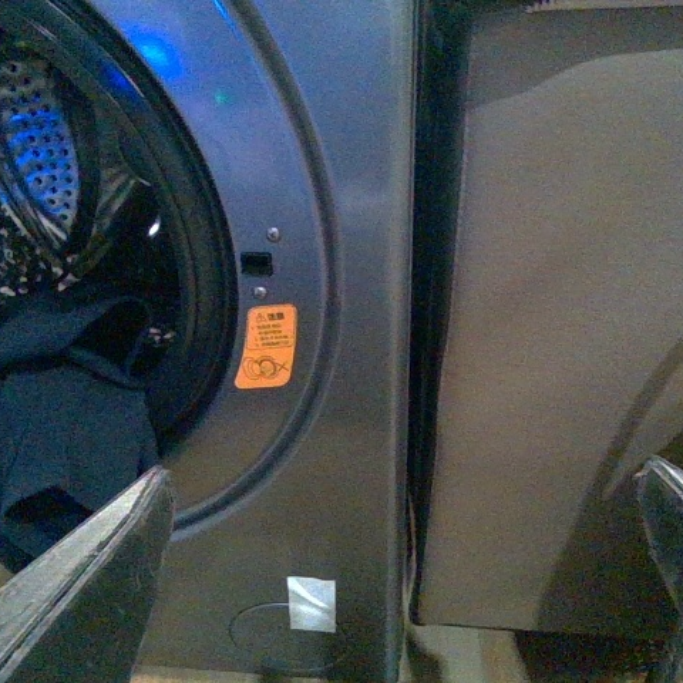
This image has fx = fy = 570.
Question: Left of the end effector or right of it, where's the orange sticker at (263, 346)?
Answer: left

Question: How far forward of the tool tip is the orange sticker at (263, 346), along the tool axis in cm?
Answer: roughly 23.3 cm

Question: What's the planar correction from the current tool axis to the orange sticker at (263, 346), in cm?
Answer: left: 6.0 cm, down: 10.8 cm

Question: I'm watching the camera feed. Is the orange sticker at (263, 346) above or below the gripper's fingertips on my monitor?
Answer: above

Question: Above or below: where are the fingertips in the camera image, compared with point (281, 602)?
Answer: above

